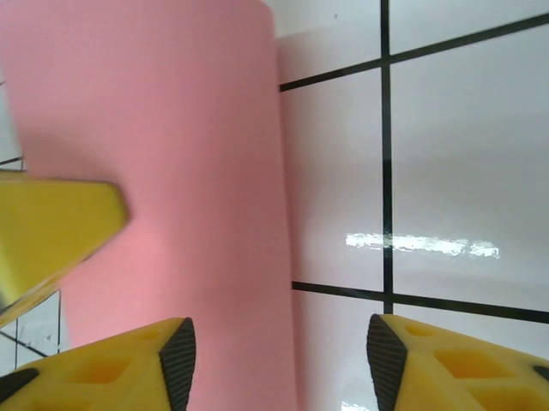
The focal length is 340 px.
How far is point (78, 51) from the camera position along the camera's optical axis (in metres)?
0.106

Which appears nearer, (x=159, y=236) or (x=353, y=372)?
(x=159, y=236)

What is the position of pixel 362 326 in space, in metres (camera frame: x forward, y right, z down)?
(0.147, 0.038, 0.051)

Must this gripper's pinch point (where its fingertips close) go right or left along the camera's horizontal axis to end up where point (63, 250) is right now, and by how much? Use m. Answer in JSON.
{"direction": "left", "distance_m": 0.063}

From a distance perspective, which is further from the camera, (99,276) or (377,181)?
(377,181)

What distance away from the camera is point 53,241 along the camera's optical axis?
0.096 m

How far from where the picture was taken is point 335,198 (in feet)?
0.510

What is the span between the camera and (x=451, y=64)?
0.130m

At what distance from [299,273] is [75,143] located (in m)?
0.109

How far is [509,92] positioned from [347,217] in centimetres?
7.5

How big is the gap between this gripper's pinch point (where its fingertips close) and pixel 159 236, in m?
0.055

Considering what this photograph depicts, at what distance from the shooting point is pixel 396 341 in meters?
0.074

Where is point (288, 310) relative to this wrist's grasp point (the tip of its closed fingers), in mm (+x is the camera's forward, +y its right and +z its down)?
(68, 5, 14)

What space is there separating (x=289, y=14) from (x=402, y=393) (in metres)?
0.173

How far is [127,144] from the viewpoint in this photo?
0.112 metres

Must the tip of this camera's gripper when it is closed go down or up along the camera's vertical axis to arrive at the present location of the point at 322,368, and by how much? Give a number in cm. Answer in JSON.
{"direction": "down", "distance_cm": 4.0}

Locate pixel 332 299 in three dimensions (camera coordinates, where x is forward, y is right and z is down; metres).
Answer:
(0.155, 0.027, 0.041)

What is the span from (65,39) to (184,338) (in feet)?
0.322

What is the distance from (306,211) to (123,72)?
3.80 inches

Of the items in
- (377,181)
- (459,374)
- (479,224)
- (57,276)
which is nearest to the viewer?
(459,374)

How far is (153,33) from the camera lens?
0.111 m

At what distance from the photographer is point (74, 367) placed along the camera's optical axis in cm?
6.6

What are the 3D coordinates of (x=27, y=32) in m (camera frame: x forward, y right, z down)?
(0.104, -0.077, -0.055)

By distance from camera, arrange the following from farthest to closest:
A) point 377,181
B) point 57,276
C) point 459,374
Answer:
point 377,181 → point 57,276 → point 459,374

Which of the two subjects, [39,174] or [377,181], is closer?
[39,174]

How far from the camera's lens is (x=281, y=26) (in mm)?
175
